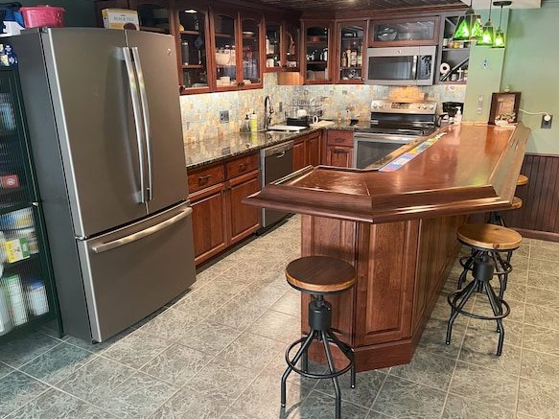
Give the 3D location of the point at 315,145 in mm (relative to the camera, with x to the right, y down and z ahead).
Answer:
(461, -815, 5647)

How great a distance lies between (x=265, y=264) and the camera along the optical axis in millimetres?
3990

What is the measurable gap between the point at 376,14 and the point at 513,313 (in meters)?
3.90

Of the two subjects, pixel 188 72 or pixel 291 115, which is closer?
pixel 188 72

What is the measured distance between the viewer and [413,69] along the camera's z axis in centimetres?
539

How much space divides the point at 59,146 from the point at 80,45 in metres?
0.56

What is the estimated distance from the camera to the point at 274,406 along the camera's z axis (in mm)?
2273

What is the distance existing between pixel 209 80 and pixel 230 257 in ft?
5.44

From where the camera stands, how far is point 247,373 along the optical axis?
2.53m

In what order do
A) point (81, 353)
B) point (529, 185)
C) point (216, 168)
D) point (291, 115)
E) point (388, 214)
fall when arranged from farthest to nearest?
point (291, 115) → point (529, 185) → point (216, 168) → point (81, 353) → point (388, 214)

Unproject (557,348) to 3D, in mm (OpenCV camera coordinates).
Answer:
(1697, 849, 2733)

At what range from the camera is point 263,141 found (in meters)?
4.62

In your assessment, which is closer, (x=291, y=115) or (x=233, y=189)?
(x=233, y=189)

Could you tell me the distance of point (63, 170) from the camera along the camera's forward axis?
2491 millimetres

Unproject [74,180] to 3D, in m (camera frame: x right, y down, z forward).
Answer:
(-1.14, -0.16, 2.47)

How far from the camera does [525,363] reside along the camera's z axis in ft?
8.50

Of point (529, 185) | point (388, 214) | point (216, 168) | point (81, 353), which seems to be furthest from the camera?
point (529, 185)

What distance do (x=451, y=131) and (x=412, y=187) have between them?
2.23 metres

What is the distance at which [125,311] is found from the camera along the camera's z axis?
9.42ft

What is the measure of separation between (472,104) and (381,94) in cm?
156

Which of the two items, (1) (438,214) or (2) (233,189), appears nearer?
(1) (438,214)

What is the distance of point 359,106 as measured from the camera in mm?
6128

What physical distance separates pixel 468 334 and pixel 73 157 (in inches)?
104
